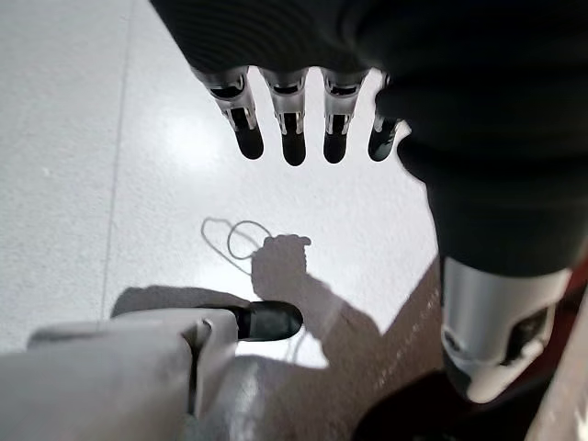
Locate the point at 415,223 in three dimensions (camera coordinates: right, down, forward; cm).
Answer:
(23.3, -2.6, 58.2)

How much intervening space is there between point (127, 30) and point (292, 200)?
44.4cm

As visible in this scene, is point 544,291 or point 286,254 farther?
point 286,254

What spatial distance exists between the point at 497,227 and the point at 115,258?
0.538 metres

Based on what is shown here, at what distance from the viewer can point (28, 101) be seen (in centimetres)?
49.1

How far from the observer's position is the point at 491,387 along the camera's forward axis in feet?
0.287

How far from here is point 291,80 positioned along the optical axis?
0.375ft

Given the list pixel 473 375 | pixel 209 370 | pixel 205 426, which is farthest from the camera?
pixel 205 426

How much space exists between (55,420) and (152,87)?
558mm

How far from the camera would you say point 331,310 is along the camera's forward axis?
52.2 cm

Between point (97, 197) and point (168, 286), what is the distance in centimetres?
19.1

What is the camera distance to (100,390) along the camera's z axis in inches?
6.27

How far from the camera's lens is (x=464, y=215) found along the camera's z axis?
0.063 metres

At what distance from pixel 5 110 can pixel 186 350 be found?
56.4cm

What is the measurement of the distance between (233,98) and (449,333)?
0.119 m

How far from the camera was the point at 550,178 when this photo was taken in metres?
0.052

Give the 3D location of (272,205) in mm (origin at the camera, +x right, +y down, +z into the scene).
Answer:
(-52, -59, 533)

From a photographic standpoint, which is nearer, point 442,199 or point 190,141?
point 442,199

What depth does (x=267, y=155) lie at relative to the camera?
0.547 metres

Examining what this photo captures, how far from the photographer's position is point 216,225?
511 mm

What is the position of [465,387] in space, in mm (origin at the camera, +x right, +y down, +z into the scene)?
(52, 48, 91)

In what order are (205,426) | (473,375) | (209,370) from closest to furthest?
(473,375), (209,370), (205,426)
